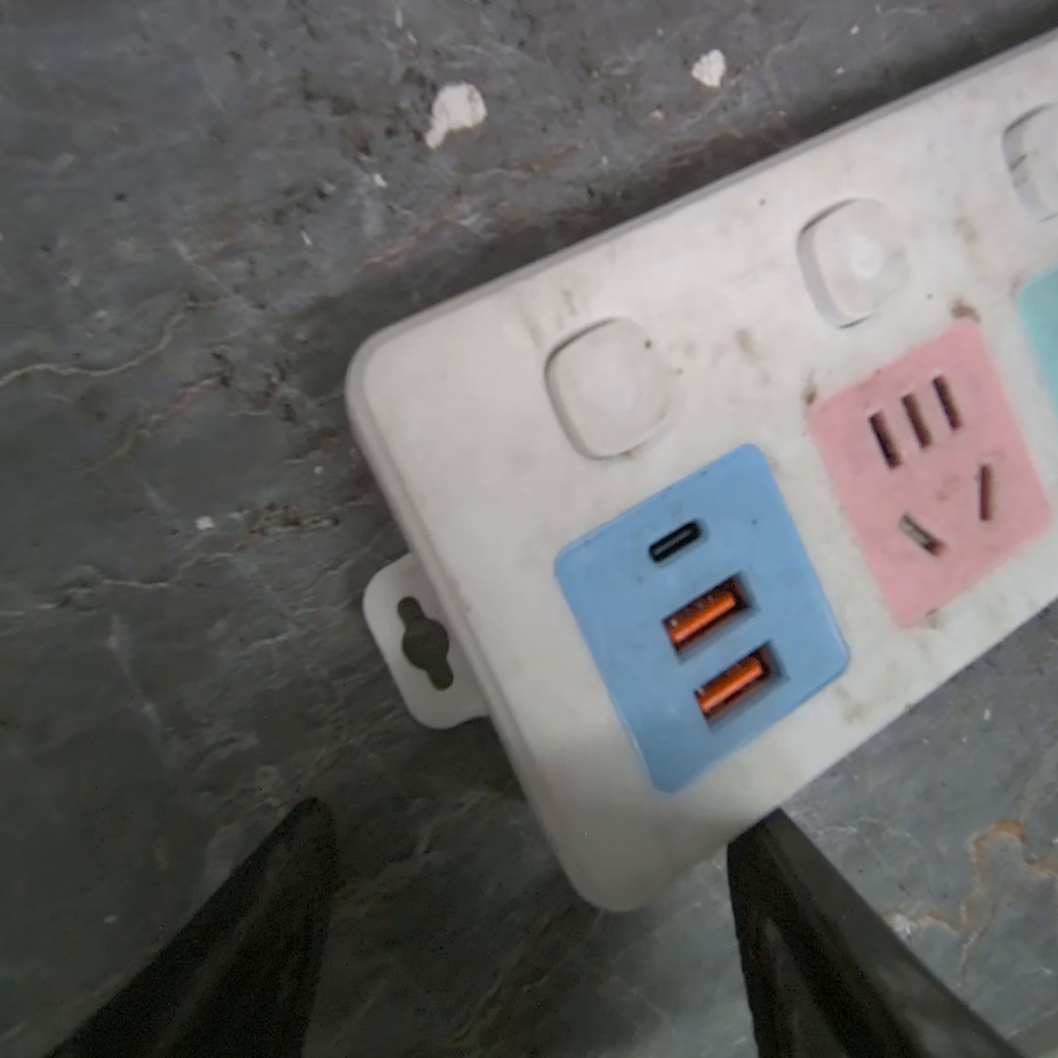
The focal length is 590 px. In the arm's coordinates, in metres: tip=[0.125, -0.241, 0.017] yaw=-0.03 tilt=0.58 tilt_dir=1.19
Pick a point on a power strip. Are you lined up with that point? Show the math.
Power strip: at (756, 453)
Spot straight below the gripper: (514, 816)
Gap right in the picture ≈ 0.027 m
Gap up in the picture ≈ 0.056 m
Picture right, in the arm's axes = (cos(yaw), sin(yaw)) = (cos(-0.03), sin(-0.03)) = (1.000, -0.030)
Picture up, in the arm's axes = (-sin(yaw), cos(yaw)) = (0.030, 1.000)
Move = gap right × picture right + gap up × picture up = 0.027 × (1.000, -0.030) + 0.056 × (0.030, 1.000) = (0.029, 0.055) m
Target = tip + move = (0.125, -0.241) + (0.029, 0.055) = (0.154, -0.186) m
Distance to move = √(0.029² + 0.055²) = 0.062 m
Lined up (within 0.02 m)? 0.062 ≥ 0.02, so no
